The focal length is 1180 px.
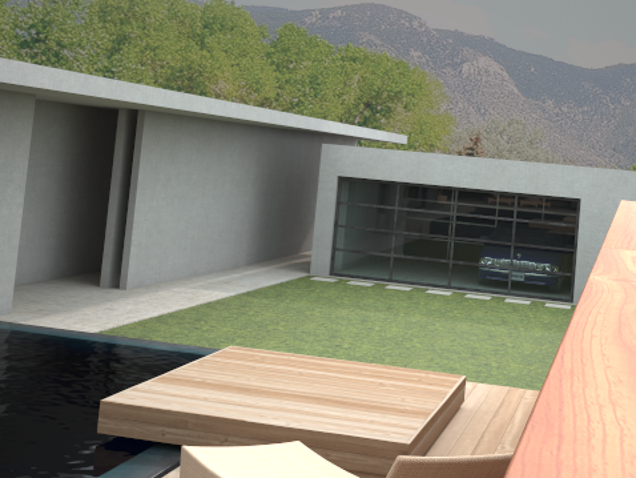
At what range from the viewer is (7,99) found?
1549 centimetres

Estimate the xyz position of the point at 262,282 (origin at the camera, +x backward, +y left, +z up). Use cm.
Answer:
(-2288, 104, -81)

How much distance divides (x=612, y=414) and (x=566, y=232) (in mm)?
23591

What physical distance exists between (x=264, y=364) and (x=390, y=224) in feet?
51.6

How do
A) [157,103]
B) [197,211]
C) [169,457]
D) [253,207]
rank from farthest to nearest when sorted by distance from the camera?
[253,207]
[197,211]
[157,103]
[169,457]

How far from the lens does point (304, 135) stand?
29276 mm

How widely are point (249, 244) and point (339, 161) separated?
9.12 ft

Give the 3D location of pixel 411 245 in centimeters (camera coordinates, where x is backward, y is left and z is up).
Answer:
(-2494, -198, -13)

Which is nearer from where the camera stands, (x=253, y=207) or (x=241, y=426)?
(x=241, y=426)

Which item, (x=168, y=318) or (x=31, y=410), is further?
(x=168, y=318)

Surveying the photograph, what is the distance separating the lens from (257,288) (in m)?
21.9

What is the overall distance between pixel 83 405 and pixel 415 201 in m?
16.7

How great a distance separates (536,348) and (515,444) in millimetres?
9091

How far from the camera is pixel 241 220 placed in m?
25.3

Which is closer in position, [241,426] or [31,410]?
[241,426]

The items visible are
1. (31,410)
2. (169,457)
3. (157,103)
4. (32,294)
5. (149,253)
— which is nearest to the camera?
(169,457)

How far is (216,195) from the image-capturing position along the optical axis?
23632mm

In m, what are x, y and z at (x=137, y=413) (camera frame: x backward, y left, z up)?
(-7.73, 1.12, -1.07)

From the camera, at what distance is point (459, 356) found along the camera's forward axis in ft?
52.9

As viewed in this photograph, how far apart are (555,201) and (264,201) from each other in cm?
662

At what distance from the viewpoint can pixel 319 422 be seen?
7.65 metres

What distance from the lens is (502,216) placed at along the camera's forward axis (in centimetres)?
2442

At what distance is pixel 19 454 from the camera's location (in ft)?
24.1
